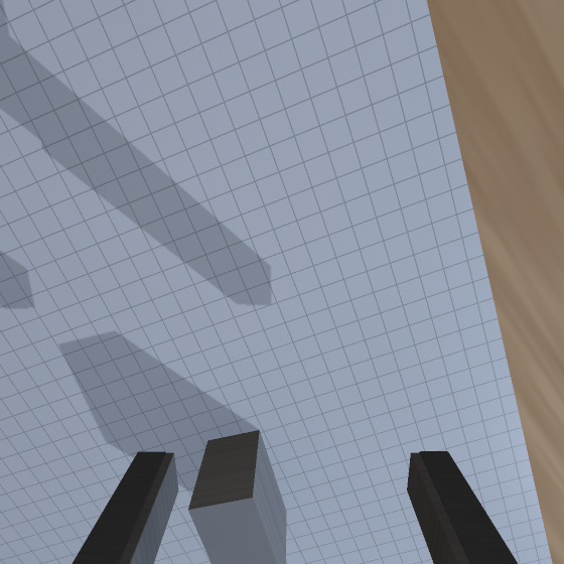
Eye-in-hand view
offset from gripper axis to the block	Left: 0.016 meters, down: 0.015 meters.
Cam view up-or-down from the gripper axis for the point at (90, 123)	Up.
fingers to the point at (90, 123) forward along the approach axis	0.032 meters.
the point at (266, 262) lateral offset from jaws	Left: 0.009 meters.
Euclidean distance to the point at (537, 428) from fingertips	0.103 meters.
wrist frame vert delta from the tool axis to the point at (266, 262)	Up: 0.055 meters.
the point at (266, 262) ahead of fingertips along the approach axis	0.033 meters.
